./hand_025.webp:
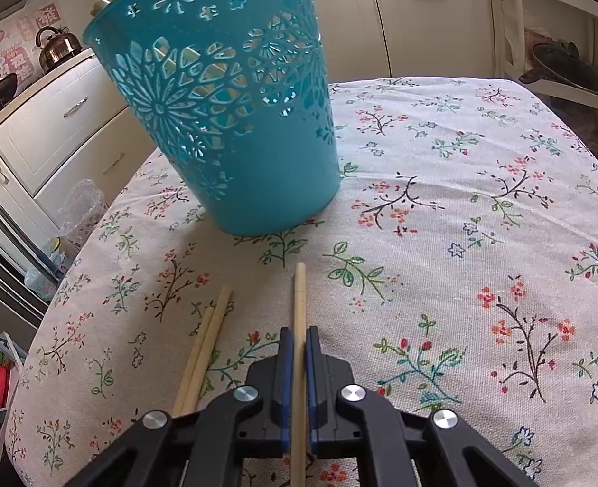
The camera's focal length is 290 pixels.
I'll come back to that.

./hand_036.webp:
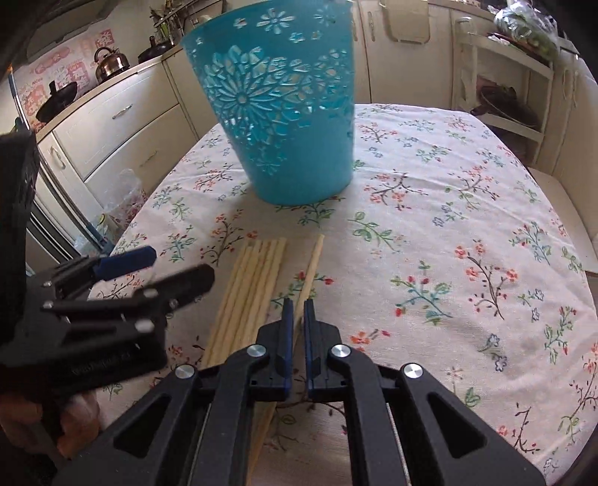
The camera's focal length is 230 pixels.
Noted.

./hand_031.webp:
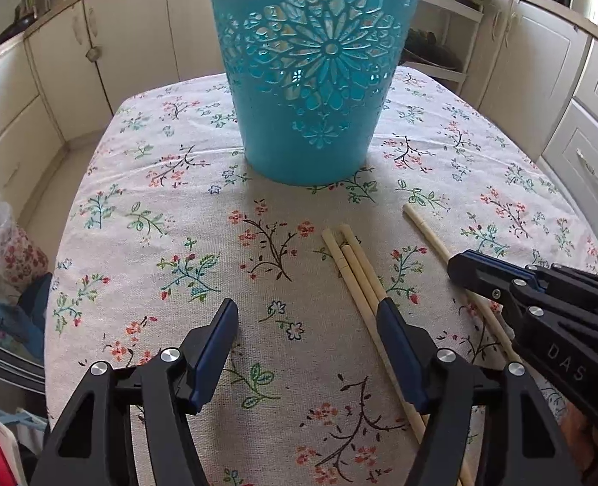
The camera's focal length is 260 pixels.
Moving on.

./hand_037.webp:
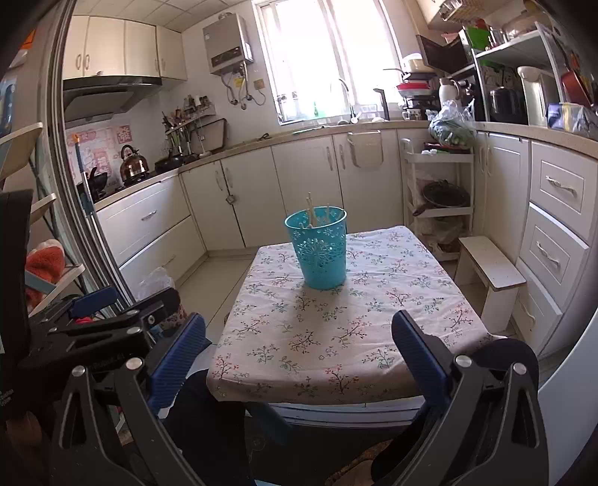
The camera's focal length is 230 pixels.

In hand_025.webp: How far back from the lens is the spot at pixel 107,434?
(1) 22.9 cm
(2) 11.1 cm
2

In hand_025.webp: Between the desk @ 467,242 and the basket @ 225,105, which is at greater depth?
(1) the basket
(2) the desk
2

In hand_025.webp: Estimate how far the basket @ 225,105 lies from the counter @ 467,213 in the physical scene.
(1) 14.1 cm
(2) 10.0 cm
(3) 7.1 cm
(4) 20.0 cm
1

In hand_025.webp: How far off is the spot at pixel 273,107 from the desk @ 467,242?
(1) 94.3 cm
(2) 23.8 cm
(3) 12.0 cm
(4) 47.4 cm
3

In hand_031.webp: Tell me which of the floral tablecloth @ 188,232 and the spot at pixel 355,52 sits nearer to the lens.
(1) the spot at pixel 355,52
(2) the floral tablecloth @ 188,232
1

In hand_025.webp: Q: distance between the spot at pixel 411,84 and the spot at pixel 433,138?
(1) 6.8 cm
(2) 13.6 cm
2

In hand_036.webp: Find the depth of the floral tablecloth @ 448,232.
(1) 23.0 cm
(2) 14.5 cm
2

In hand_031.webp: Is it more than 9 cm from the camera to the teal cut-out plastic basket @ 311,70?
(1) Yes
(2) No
1

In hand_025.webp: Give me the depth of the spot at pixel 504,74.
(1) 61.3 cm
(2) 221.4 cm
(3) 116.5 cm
1

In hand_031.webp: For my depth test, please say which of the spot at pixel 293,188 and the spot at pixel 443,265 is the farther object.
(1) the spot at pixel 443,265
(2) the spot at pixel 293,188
2

